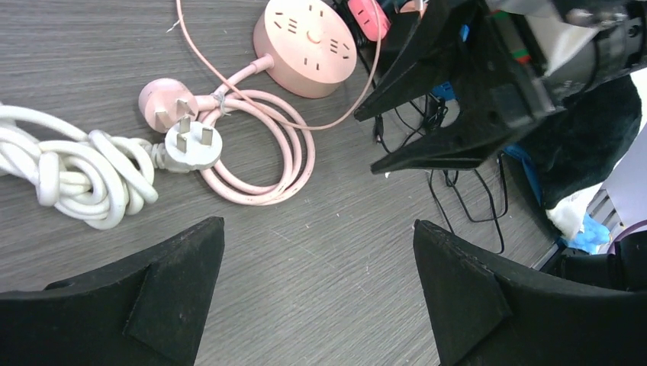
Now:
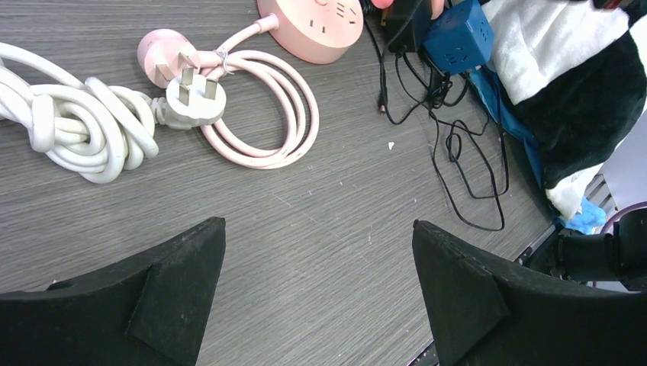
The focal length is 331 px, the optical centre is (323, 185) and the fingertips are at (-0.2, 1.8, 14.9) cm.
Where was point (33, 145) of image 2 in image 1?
[39, 200]
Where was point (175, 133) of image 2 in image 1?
[175, 175]
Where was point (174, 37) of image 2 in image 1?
[173, 86]
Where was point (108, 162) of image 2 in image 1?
[110, 210]
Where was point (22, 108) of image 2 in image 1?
[29, 165]
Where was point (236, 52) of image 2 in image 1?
[232, 93]
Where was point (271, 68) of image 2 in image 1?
[267, 106]
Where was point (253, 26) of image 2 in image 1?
[249, 67]
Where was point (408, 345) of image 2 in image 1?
out of view
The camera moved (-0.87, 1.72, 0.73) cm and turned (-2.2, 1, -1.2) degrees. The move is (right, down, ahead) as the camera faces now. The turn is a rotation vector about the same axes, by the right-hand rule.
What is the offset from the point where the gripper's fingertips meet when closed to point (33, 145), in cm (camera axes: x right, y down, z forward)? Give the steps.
Same point in image 1: (39, 200)
Lens distortion: small
Without the rotation = (39, 200) rotated by (2.2, -1, 1.2) degrees = (29, 181)
Parallax in y = 181 - 145 = 36 px
Pixels from centre = 181 - 185 = -4 px
Depth = (focal length · move down - pixels from centre · move ahead) / parallax = (331 · 1.72 - (-4) · 0.73) / 36 = (569.32 - (-2.92)) / 36 = 572.24 / 36 = 15.9 cm
Right of the camera ≈ -14.1 cm
Down from the camera ≈ -1.9 cm
From the fingertips = (right, down, depth) - fingertips = (-14.1, -1.9, 15.9) - (-0.2, 1.8, 14.9) = (-13.9, -3.7, 1.0) cm
Is that point where the fingertips would close? no
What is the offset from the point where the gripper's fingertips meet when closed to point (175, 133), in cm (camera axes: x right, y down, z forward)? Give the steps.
Same point in image 1: (175, 175)
Lens distortion: small
Without the rotation = (175, 175) rotated by (2.2, -1, 1.2) degrees = (168, 159)
Parallax in y = 159 - 133 = 26 px
Pixels from centre = 159 - 185 = -26 px
Depth = (focal length · move down - pixels from centre · move ahead) / parallax = (331 · 1.72 - (-26) · 0.73) / 26 = (569.32 - (-18.98)) / 26 = 588.3 / 26 = 22.6 cm
Right of the camera = (x - centre x) · depth / focal length = (175 - 323) · 22.6 / 331 = -10.1 cm
Down from the camera = (y - centre y) · depth / focal length = (133 - 185) · 22.6 / 331 = -3.6 cm
From the fingertips = (right, down, depth) - fingertips = (-10.1, -3.6, 22.6) - (-0.2, 1.8, 14.9) = (-9.9, -5.4, 7.7) cm
Is that point where the fingertips would close? no
